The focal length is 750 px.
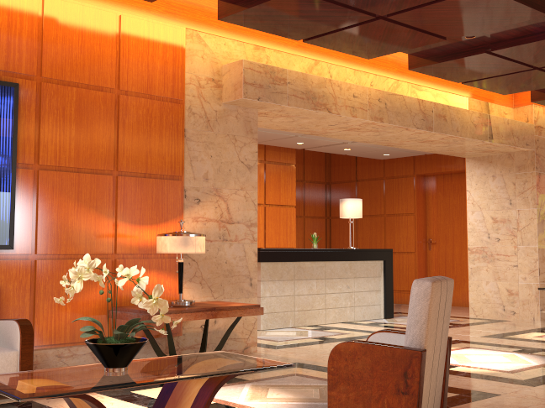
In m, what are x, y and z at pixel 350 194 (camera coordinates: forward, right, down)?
(16.70, 1.75, -0.22)

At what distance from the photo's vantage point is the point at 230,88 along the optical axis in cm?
806

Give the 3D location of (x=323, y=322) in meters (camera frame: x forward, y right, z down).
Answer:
(11.33, 0.77, 1.80)

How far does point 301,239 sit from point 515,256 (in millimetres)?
5500

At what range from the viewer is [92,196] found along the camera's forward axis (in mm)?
7007

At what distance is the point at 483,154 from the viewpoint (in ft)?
41.2

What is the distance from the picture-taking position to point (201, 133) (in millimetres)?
7952

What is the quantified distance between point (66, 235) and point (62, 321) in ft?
2.55

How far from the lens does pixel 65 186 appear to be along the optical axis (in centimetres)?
682

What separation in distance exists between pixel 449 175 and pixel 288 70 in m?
7.71

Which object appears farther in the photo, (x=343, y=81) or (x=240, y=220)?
(x=343, y=81)

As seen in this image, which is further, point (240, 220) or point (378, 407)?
point (240, 220)

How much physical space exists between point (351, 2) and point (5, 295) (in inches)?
154

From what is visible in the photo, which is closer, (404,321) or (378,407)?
(378,407)

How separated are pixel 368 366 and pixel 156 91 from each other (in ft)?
13.9

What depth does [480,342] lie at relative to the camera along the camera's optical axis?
30.1 feet

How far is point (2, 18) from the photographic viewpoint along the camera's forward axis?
649cm

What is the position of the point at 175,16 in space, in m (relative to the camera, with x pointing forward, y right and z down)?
(7.77, -1.02, -1.97)

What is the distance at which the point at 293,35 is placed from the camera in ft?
24.5

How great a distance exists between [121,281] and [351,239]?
43.1ft

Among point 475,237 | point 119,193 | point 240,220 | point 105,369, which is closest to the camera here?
point 105,369

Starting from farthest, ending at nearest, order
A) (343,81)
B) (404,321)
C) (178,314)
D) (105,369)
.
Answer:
1. (404,321)
2. (343,81)
3. (178,314)
4. (105,369)

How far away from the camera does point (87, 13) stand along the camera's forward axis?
7.05 m
